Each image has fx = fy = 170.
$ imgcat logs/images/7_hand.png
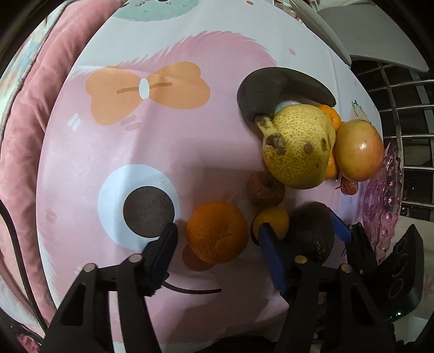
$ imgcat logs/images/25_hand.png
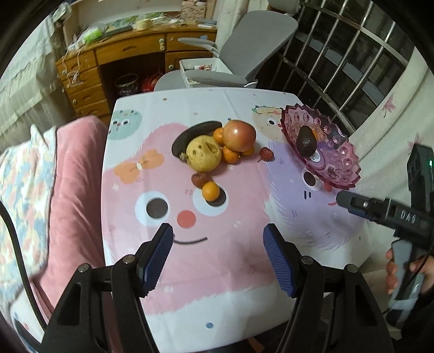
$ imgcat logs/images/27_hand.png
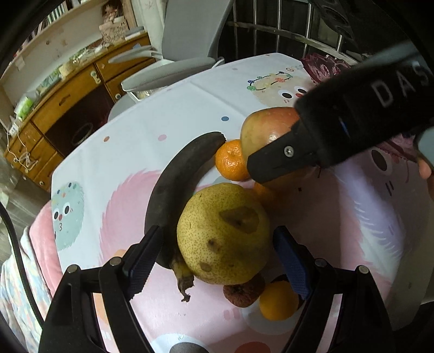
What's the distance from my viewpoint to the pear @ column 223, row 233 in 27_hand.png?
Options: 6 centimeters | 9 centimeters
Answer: 9 centimeters
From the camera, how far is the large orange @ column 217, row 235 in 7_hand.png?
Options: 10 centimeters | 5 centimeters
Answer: 10 centimeters
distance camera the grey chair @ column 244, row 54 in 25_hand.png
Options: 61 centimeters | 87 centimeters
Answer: 61 centimeters
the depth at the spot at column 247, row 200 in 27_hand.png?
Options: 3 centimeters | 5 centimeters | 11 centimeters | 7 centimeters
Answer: 11 centimeters
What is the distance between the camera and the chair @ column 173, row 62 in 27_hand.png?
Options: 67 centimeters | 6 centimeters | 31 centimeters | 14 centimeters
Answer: 31 centimeters
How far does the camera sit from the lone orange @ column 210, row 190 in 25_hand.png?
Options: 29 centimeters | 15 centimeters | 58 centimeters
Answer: 29 centimeters
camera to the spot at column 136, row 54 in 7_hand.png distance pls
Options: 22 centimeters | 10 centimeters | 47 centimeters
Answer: 10 centimeters
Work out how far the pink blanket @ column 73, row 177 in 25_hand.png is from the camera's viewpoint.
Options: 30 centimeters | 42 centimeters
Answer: 42 centimeters
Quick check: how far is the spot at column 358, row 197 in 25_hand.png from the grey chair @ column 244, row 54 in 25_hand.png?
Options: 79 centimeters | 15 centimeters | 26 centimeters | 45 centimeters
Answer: 79 centimeters
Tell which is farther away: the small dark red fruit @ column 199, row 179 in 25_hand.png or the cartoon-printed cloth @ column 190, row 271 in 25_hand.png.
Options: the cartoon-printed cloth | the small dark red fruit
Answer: the small dark red fruit
